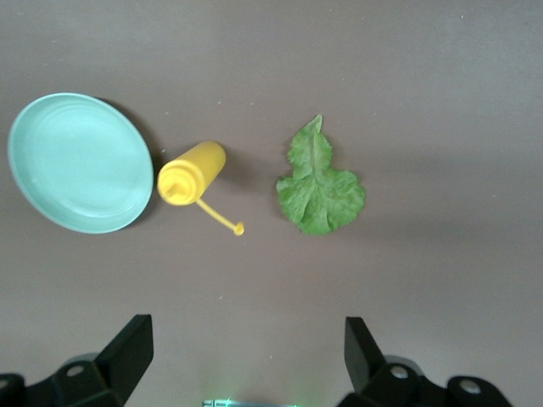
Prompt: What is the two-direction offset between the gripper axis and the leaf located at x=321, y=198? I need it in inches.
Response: 3.2 inches right and 1.3 inches up

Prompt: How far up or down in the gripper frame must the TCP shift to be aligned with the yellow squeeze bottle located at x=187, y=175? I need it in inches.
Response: 2.7 inches up

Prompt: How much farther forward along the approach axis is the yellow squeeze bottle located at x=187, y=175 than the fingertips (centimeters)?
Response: 16.7 centimeters

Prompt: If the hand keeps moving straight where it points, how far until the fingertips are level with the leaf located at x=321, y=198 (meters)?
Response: 0.310 meters

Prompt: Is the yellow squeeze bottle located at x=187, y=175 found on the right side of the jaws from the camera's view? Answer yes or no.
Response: no

